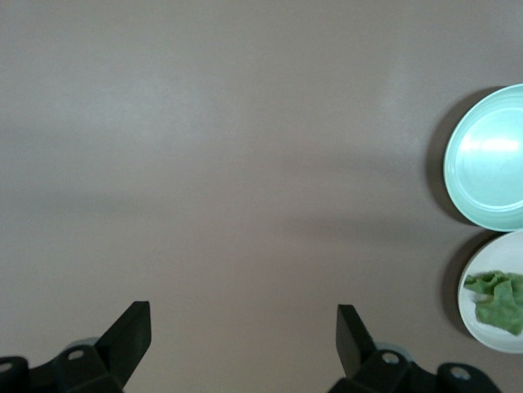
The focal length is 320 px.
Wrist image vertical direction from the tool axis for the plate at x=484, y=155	Up.
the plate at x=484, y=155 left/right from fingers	Right by 0.320 metres.
